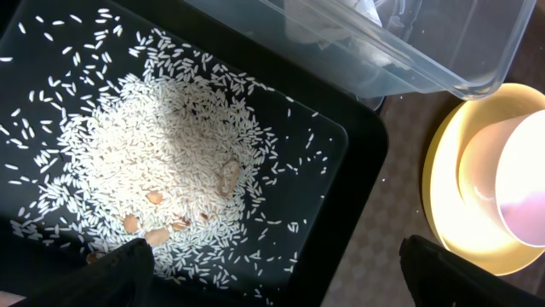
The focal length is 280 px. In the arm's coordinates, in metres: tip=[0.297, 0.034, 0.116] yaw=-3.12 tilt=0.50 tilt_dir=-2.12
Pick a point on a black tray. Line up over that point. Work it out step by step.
Black tray: at (215, 38)
Spot straight below the gripper: (228, 191)
Offset right in the image: about -0.011 m
Offset up in the image: about 0.107 m
Image right, in the arm's axes = (cos(yaw), sin(yaw)) = (cos(-3.12), sin(-3.12)) = (-1.000, -0.022)
Image up, in the arm's axes = (-sin(yaw), cos(yaw)) = (0.022, -1.000)
Move = offset right * image right + offset up * image up = -0.011 * (-1.000, -0.022) + 0.107 * (0.022, -1.000) = (0.013, -0.107) m
New position = tip + move = (0.297, 0.034) + (0.013, -0.107) = (0.310, -0.073) m
Distance to move = sqrt(0.013^2 + (-0.107)^2) = 0.108 m
Lined up to begin with (within 0.02 m)? 0.108 >= 0.02, so no
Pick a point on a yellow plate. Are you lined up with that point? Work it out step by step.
Yellow plate: at (470, 235)
Spot straight below the gripper: (228, 191)
Offset right in the image: about 0.244 m
Offset up in the image: about -0.055 m
Image right, in the arm's axes = (cos(yaw), sin(yaw)) = (cos(-3.12), sin(-3.12)) = (-1.000, -0.022)
Image up, in the arm's axes = (-sin(yaw), cos(yaw)) = (0.022, -1.000)
Move = offset right * image right + offset up * image up = 0.244 * (-1.000, -0.022) + (-0.055) * (0.022, -1.000) = (-0.245, 0.050) m
New position = tip + move = (0.297, 0.034) + (-0.245, 0.050) = (0.052, 0.084) m
Distance to move = sqrt((-0.245)^2 + 0.050^2) = 0.250 m
Lined up (within 0.02 m)? 0.250 >= 0.02, so no
